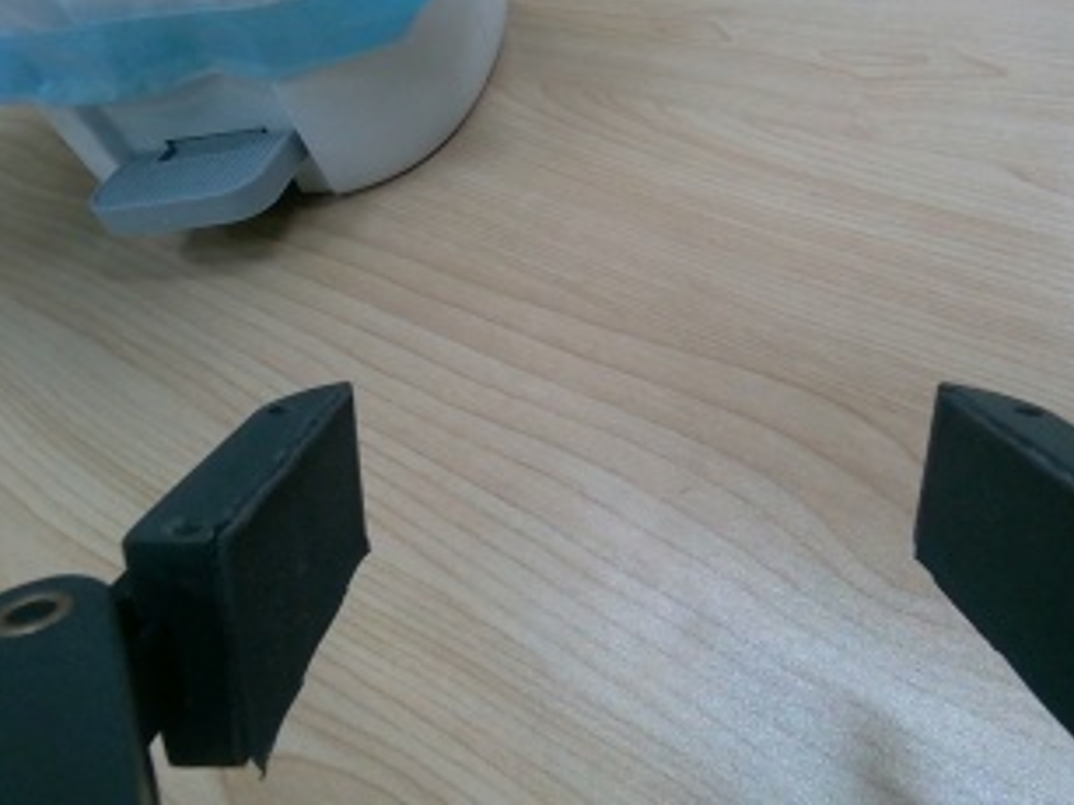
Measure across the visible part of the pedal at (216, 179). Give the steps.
Actual size ≈ 6.9 cm
Edge pixels: (94, 195), (295, 169)
Size in pixels = √((295 - 94)² + (195 - 169)²) = 203 px
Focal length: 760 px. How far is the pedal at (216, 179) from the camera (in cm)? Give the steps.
Depth = focal length × actual size / size in pixels = 760 × 6.9 / 203 = 25.8 cm
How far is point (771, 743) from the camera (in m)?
0.135
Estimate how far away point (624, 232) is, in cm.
23.1
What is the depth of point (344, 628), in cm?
16.6
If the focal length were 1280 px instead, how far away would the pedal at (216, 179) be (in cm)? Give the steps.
Depth = focal length × actual size / size in pixels = 1280 × 6.9 / 203 = 43.5 cm
